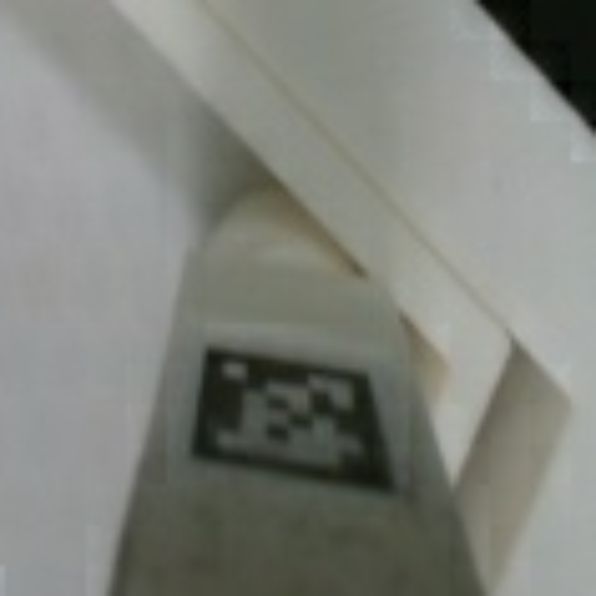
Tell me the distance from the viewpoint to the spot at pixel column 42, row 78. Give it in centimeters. ~14.2 centimeters.
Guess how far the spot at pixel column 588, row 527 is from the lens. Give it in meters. ~0.130 meters.
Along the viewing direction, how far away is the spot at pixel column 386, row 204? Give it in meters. ~0.121 meters.
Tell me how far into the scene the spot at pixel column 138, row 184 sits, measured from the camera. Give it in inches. ~5.7 inches.
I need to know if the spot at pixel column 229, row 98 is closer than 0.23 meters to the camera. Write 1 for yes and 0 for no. 1
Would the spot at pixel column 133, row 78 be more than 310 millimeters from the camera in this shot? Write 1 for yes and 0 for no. 0
